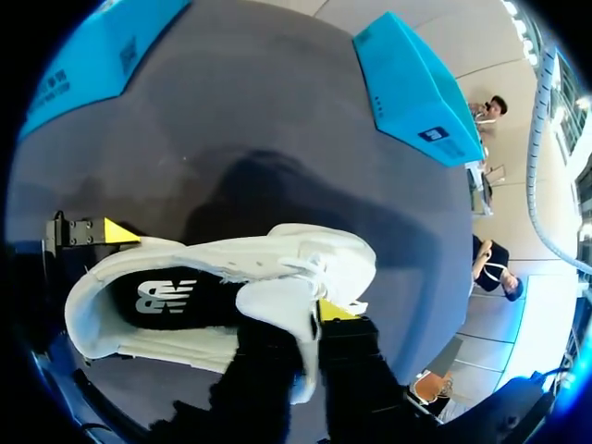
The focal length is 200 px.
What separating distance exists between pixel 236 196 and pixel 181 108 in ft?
0.425

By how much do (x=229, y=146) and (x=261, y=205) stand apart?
0.076 meters

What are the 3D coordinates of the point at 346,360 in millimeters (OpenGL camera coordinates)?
(15, -52, -63)

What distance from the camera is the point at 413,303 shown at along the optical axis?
0.352m

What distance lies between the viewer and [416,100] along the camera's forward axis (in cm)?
22.2

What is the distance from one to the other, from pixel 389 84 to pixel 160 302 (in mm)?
441

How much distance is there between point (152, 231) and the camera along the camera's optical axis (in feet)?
0.480

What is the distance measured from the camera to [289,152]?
0.729 feet

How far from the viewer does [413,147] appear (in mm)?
370

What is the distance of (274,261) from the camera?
4.68 inches

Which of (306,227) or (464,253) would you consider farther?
(464,253)

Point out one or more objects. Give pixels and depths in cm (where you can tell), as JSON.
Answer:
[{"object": "dark insole", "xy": [167, 298], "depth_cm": 12.2}, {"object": "white padded tongue", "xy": [278, 300]}]

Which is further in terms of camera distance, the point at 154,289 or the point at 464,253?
the point at 464,253

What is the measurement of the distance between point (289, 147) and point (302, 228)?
0.331ft

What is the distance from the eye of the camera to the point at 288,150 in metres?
0.222

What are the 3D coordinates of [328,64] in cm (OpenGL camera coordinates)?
(3.7, 30.0, -26.3)

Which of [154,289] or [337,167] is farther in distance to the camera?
[337,167]

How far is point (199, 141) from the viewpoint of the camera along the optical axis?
0.170 meters
